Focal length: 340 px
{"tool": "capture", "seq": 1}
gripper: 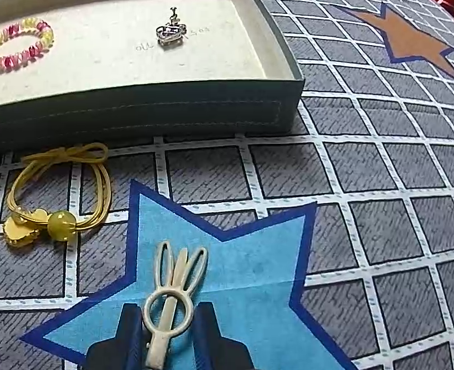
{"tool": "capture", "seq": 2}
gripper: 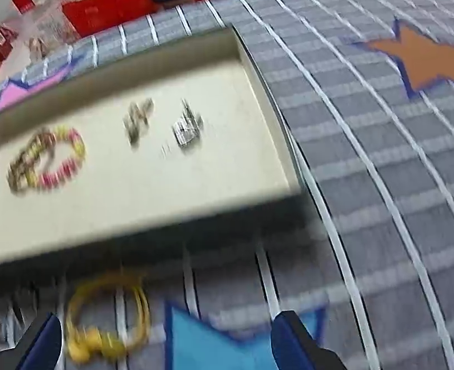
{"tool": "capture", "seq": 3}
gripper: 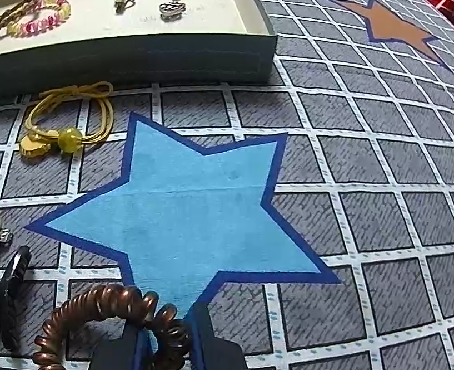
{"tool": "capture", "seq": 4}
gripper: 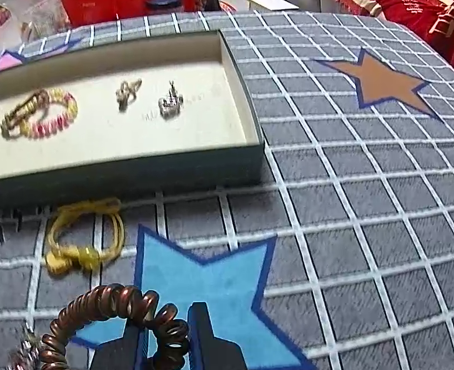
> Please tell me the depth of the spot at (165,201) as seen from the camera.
about 23.3 centimetres
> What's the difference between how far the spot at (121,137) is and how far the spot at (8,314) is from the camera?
about 10.8 centimetres
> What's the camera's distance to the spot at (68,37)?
about 47.3 centimetres
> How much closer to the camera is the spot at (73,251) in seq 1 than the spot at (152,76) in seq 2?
18.7 centimetres
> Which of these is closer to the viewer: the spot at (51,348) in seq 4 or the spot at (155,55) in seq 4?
the spot at (51,348) in seq 4
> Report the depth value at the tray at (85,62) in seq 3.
about 18.5 centimetres
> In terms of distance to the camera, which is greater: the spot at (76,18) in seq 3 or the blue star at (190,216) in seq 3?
the spot at (76,18) in seq 3
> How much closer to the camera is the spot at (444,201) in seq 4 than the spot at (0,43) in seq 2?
203.2 centimetres
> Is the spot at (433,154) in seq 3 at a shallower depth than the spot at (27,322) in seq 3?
no
